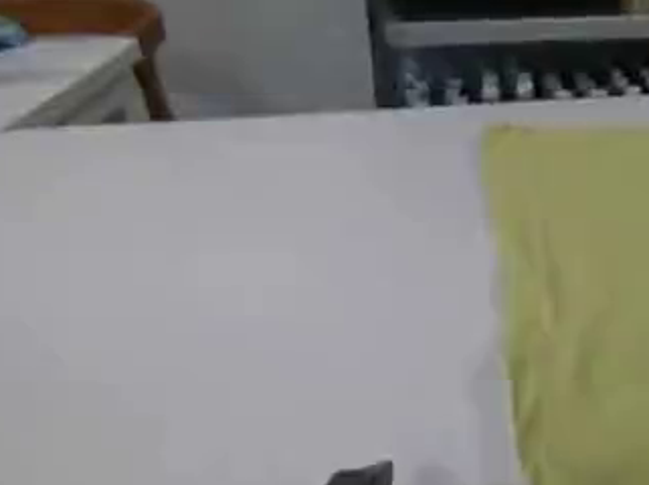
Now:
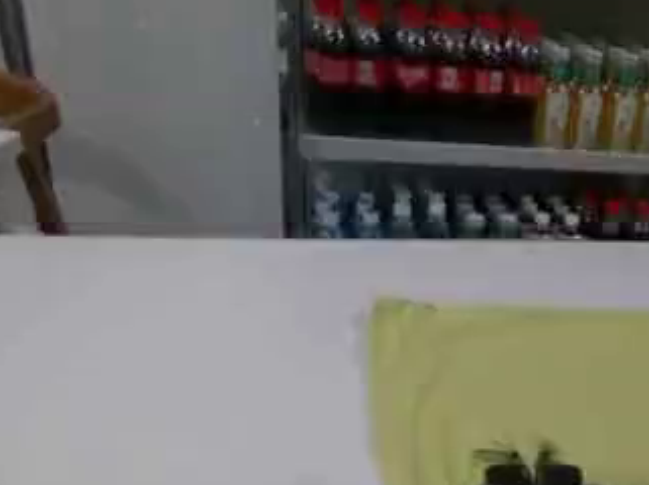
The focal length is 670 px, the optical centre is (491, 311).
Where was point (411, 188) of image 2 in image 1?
[498, 70]
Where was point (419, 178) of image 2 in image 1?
[506, 59]
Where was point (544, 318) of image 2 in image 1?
[634, 162]
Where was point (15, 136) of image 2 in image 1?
[134, 43]
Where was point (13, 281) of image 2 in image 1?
[161, 158]
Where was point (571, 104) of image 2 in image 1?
out of view
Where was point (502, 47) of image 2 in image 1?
out of view
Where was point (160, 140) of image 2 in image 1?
[255, 45]
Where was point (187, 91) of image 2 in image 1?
out of view
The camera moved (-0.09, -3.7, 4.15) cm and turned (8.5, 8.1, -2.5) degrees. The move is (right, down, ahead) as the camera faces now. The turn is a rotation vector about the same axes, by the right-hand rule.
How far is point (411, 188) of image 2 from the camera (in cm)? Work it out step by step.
Match in image 1: (498, 70)
Lens distortion: small
Corrected for the turn = (498, 70) rotated by (-8.5, -8.1, 2.5) degrees = (412, 175)
Shift in y = 175 - 188 = -13 px
Pixels from centre = 175 - 311 = -136 px
Depth = (focal length · move down - pixels from centre · move ahead) / shift = (670 · (-3.7) - (-136) · 4.15) / (-13) = (-2479 - (-564.4)) / (-13) = -1914.6 / (-13) = 147.3 cm
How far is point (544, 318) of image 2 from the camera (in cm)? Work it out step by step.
Match in image 1: (634, 162)
Lens distortion: small
Corrected for the turn = (634, 162) rotated by (-8.5, -8.1, 2.5) degrees = (539, 270)
Shift in y = 270 - 318 = -48 px
Pixels from centre = 270 - 311 = -41 px
Depth = (focal length · move down - pixels from centre · move ahead) / shift = (670 · (-3.7) - (-41) · 4.15) / (-48) = (-2479 - (-170.15)) / (-48) = -2308.85 / (-48) = 48.1 cm
